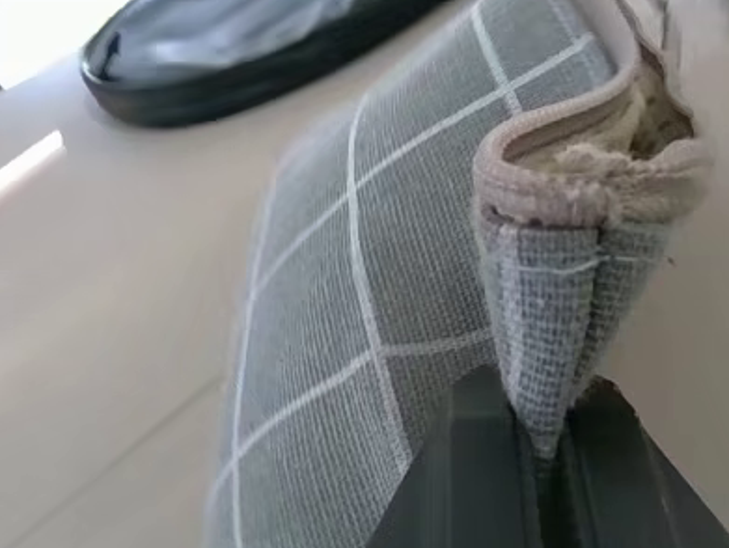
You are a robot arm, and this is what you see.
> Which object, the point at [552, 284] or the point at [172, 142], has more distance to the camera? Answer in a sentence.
Of the point at [552, 284] and the point at [172, 142], the more remote from the camera is the point at [172, 142].
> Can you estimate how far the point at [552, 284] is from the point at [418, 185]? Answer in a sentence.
The actual distance between the point at [418, 185] and the point at [552, 284] is close to 7.4cm.
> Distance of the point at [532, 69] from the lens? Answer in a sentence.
From the viewpoint of this photo, the point at [532, 69] is 13.9cm away.
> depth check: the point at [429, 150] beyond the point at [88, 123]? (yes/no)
No
